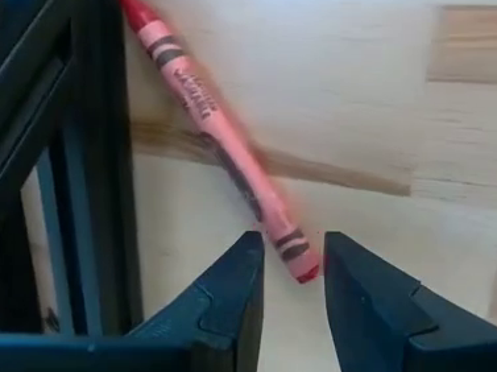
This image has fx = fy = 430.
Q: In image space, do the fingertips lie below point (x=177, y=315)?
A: no
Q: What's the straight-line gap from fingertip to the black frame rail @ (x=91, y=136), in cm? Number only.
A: 6.6
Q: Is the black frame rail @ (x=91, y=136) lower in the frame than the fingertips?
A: no
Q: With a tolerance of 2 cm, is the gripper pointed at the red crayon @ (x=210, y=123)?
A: no
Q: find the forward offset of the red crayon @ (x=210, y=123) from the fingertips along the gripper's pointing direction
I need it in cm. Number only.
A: 1.6
